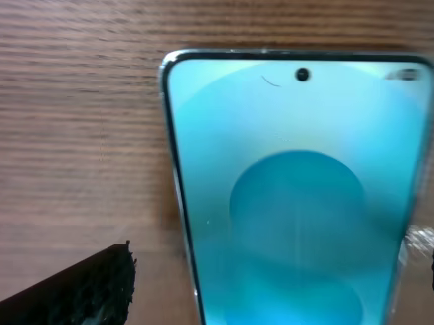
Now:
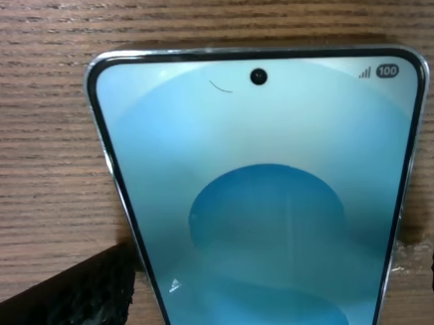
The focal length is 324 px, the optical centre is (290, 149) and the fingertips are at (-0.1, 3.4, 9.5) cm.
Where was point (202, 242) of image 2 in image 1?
[238, 219]
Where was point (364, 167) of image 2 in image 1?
[386, 158]
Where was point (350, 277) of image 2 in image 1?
[365, 259]
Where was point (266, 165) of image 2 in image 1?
[301, 151]
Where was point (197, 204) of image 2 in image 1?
[238, 184]
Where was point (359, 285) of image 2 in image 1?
[374, 267]
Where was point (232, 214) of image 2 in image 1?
[268, 194]
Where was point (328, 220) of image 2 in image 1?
[350, 204]
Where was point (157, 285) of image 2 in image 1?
[195, 258]
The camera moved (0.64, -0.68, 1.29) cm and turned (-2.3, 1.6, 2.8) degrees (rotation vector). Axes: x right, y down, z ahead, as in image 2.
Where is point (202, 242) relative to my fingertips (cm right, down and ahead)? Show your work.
Same point in image 1: (238, 219)
Lens distortion: small
Without the rotation = (238, 219) rotated by (2.3, -1.6, -2.8) degrees = (232, 208)
Parallax in y = 208 − 242 = -34 px
Pixels from centre = 208 − 149 = 59 px
Depth = (focal length × move down − pixels from centre × move ahead) / parallax = (324 × (-0.68) − 59 × 1.29) / (-34) = (-220.32 − 76.11) / (-34) = -296.43 / (-34) = 8.7 cm
Right of the camera = (x − centre x) × depth / focal length = (202 − 290) × 8.7 / 324 = -2.4 cm
Down from the camera = (y − centre y) × depth / focal length = (242 − 149) × 8.7 / 324 = 2.5 cm
Offset = (right, down, depth) − fingertips = (-2.4, 2.5, 8.7) − (-0.1, 3.4, 9.5) = (-2.3, -0.9, -0.8) cm
Between the fingers? maybe
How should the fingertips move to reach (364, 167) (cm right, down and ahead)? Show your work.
Same point in image 1: (386, 158)
Lens distortion: small
Without the rotation = (386, 158) rotated by (2.3, -1.6, -2.8) degrees = (376, 141)
Parallax in y = 141 − 167 = -26 px
Pixels from centre = 141 − 149 = -8 px
Depth = (focal length × move down − pixels from centre × move ahead) / parallax = (324 × (-0.68) − (-8) × 1.29) / (-26) = (-220.32 − (-10.32)) / (-26) = -210 / (-26) = 8.1 cm
Right of the camera = (x − centre x) × depth / focal length = (364 − 290) × 8.1 / 324 = 1.8 cm
Down from the camera = (y − centre y) × depth / focal length = (167 − 149) × 8.1 / 324 = 0.4 cm
Offset = (right, down, depth) − fingertips = (1.8, 0.4, 8.1) − (-0.1, 3.4, 9.5) = (1.9, -3.0, -1.4) cm
Between the fingers? no
